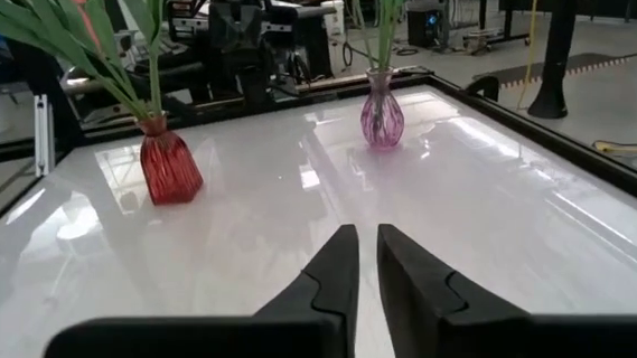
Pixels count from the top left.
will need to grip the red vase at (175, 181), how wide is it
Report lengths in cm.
Just about 5.7 cm.

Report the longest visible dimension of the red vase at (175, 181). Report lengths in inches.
Roughly 4.2 in at its longest.

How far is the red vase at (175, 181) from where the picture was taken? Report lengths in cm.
Looks like 45.1 cm.

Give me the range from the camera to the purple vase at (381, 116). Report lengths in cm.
It's 50.1 cm away.

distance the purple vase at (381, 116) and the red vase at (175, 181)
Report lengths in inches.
The distance is about 11.1 in.

